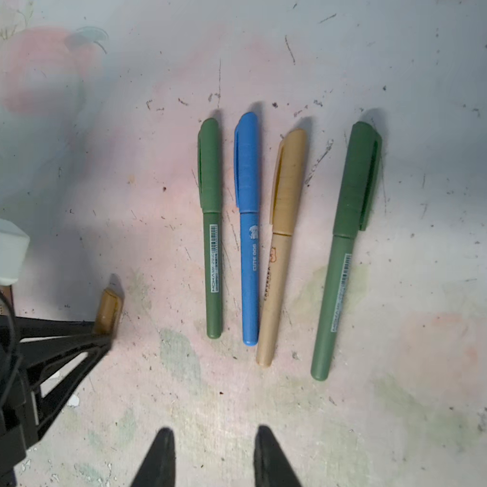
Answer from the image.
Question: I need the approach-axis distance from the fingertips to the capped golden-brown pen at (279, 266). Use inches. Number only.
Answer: 4.4

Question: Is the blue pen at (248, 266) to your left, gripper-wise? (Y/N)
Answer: N

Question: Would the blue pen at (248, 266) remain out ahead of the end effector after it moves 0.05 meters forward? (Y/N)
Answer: Y

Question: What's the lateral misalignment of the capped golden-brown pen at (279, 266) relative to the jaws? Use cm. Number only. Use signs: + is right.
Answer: 4.4

